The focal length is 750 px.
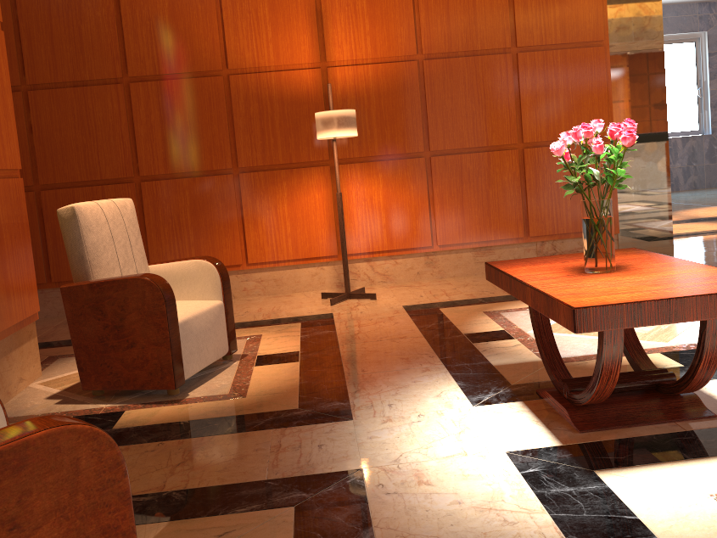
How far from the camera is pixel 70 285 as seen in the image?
369 cm

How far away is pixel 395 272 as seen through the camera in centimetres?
643

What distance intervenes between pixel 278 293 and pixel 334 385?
2.85 metres

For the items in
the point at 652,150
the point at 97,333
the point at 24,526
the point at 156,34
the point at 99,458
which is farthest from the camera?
the point at 652,150

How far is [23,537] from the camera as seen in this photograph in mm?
1398

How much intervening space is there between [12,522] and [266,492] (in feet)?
3.90

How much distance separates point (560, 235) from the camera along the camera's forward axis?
646 centimetres

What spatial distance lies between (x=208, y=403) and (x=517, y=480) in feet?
5.35

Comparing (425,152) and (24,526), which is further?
(425,152)

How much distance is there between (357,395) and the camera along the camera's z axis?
3437 millimetres

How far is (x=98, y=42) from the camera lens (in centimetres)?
596

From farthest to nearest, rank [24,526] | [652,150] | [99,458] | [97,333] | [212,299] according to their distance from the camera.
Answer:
[652,150] → [212,299] → [97,333] → [99,458] → [24,526]

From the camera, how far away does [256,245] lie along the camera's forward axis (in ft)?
20.6

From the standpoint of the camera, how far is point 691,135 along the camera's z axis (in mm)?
14187

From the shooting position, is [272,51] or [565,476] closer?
[565,476]

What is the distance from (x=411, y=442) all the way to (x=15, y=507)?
5.43ft

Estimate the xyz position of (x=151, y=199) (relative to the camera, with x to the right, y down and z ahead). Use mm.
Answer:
(-1696, -567, 6156)

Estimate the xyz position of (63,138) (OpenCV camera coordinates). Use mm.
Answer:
(-2380, -1050, 6042)

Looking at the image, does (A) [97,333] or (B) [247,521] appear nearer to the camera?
(B) [247,521]

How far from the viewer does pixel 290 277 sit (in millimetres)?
6372

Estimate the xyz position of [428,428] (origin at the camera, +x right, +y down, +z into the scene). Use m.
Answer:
(0.27, 0.62, 2.94)

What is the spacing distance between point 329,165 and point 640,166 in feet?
8.81

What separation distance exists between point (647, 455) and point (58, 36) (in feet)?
17.7
